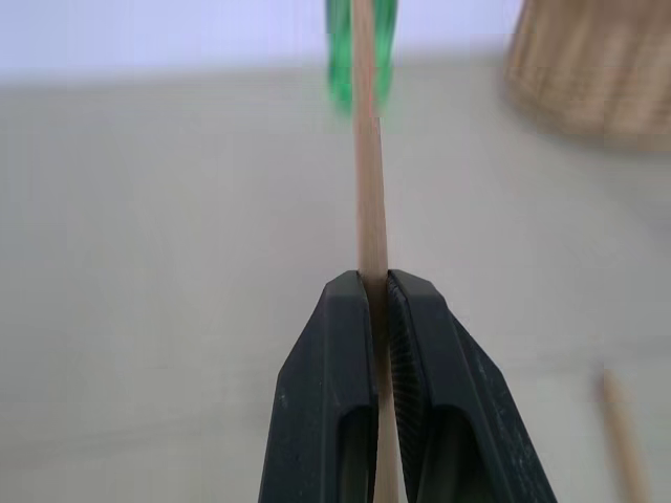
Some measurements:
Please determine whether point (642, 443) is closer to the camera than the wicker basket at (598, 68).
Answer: Yes.
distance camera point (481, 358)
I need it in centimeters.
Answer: 6.7 centimeters.
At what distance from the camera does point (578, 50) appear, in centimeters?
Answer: 31.3 centimeters.
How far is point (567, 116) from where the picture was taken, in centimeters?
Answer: 34.1 centimeters.
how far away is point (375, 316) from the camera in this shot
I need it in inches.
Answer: 3.5 inches.
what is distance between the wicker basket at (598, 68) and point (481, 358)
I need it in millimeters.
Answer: 340 millimeters.
